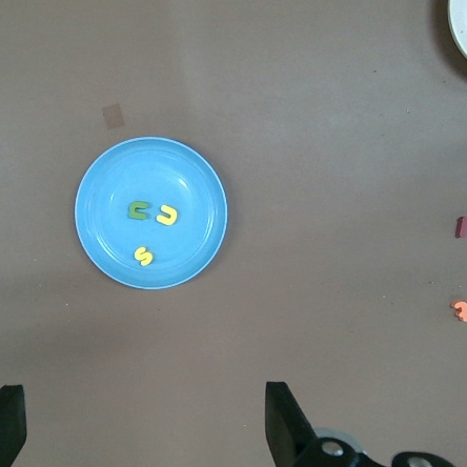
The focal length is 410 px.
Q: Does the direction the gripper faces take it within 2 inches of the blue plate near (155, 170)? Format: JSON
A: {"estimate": false}
